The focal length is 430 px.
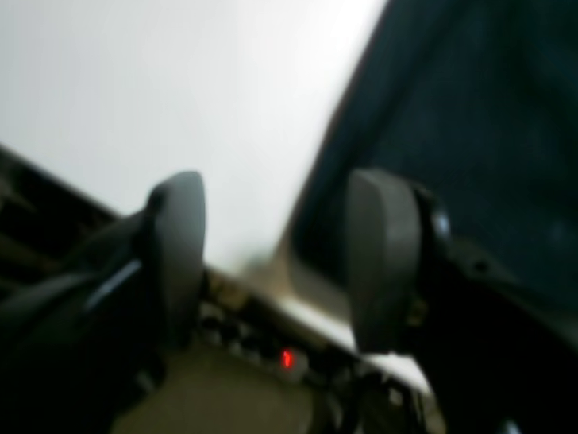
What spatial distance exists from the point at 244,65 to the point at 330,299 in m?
0.085

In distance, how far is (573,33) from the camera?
0.551ft

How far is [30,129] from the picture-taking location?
5.42 inches

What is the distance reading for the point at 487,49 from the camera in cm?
16.2

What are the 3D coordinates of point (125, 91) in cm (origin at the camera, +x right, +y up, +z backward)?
(-5.4, 4.1, -14.2)

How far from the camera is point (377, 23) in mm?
156

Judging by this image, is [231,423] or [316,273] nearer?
[316,273]

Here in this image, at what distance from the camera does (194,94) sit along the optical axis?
14.6 centimetres

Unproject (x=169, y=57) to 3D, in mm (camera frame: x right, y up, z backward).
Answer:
(-40, 53, -145)

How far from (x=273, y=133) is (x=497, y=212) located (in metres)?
0.087

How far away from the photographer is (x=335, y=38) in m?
0.154

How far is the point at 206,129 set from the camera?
14.6 cm

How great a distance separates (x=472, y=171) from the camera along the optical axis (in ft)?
0.524

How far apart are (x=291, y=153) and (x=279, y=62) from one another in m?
0.032

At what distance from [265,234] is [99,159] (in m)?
0.060

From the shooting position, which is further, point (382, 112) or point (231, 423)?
point (231, 423)

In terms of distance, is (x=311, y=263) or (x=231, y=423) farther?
(x=231, y=423)

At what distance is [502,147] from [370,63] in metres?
0.058

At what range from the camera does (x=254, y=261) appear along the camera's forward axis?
0.147 m

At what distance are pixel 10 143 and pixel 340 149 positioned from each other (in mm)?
108

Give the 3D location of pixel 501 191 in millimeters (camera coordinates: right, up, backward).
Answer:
(79, 9, -161)
